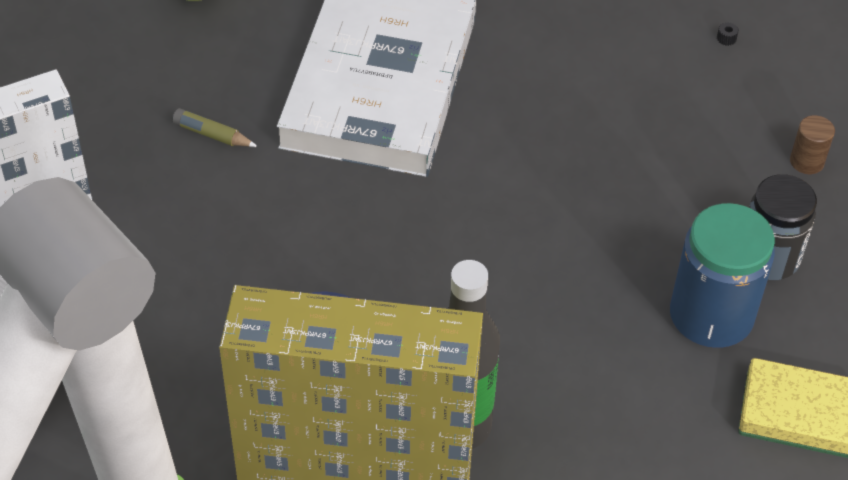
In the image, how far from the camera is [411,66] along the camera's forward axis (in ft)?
5.898

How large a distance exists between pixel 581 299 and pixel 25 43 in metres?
0.678

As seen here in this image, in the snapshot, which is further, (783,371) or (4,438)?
(783,371)

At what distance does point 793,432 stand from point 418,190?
0.454 m

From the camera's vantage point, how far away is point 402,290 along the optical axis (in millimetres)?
1662

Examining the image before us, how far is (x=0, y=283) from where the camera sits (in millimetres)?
1645

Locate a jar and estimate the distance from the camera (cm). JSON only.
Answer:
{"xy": [722, 275], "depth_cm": 153.9}

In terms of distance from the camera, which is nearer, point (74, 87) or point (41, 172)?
point (41, 172)

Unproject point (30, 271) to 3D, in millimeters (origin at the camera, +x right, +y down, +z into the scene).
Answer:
(-221, 18, 953)

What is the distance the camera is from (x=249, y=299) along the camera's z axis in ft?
4.263

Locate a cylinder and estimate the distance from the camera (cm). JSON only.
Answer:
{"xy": [812, 144], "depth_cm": 172.6}

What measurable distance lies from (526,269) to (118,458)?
648 mm

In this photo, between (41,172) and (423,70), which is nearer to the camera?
(41,172)

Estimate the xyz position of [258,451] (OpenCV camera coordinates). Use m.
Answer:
(-0.135, 0.173, 1.389)

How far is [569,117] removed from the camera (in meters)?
1.805

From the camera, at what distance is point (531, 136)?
1.788 m

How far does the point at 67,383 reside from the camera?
105.6 centimetres

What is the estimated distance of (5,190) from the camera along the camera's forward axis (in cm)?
163.0

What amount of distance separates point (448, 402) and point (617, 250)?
1.489 feet
